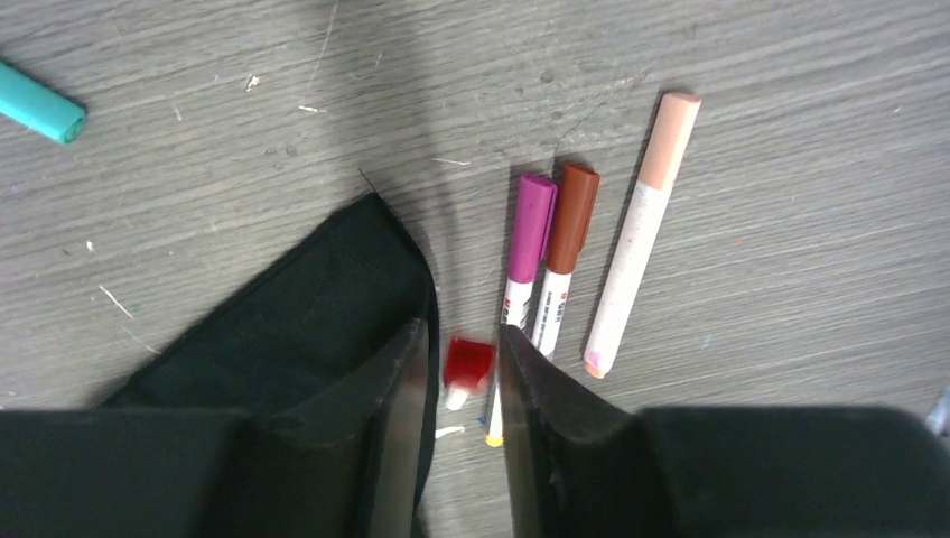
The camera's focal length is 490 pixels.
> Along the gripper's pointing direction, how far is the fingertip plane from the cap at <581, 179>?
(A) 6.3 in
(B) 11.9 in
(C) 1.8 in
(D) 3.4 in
C
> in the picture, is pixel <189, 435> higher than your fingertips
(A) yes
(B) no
B
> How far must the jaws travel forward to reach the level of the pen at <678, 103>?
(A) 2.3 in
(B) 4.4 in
A
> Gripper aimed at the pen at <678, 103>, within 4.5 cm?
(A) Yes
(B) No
B
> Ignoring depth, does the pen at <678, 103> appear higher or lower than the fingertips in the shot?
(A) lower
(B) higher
B
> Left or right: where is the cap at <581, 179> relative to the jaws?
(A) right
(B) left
A
